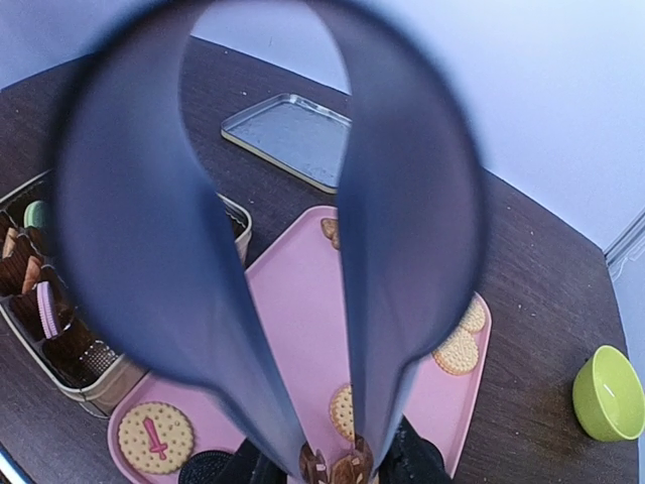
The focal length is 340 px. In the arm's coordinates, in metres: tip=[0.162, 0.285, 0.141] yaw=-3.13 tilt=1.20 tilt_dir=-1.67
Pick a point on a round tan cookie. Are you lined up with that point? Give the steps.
Round tan cookie: at (155, 431)
Spot straight below the gripper: (275, 466)
Offset right in the picture ≈ -0.080 m
Offset up in the picture ≈ 0.009 m
Picture right, in the arm's axes = (cos(yaw), sin(yaw)) = (cos(-3.13), sin(-3.13)) = (-1.000, -0.012)
Picture up, in the arm's axes = (-sin(yaw), cos(yaw)) = (0.012, -1.000)
Move = offset right · picture right + offset up · picture up = -0.080 · (-1.000, -0.012) + 0.009 · (0.012, -1.000) = (0.080, -0.008) m
New position = tip + move = (0.162, 0.285) + (0.080, -0.008) = (0.242, 0.277) m
Length of the move = √(0.080² + (-0.008)²) = 0.080 m
Lined up (within 0.02 m)? 0.080 ≥ 0.02, so no
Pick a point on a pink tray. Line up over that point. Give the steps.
Pink tray: at (294, 279)
Spot straight below the gripper: (275, 466)
Offset right in the picture ≈ 0.005 m
Offset up in the picture ≈ 0.155 m
Picture right, in the arm's axes = (cos(yaw), sin(yaw)) = (cos(-3.13), sin(-3.13)) = (-1.000, -0.012)
Picture up, in the arm's axes = (-sin(yaw), cos(yaw)) = (0.012, -1.000)
Move = offset right · picture right + offset up · picture up = 0.005 · (-1.000, -0.012) + 0.155 · (0.012, -1.000) = (-0.003, -0.155) m
New position = tip + move = (0.162, 0.285) + (-0.003, -0.155) = (0.159, 0.130) m
Length of the move = √((-0.003)² + (-0.155)²) = 0.155 m
Lined up before the move (within 0.02 m)? 0.155 ≥ 0.02, so no
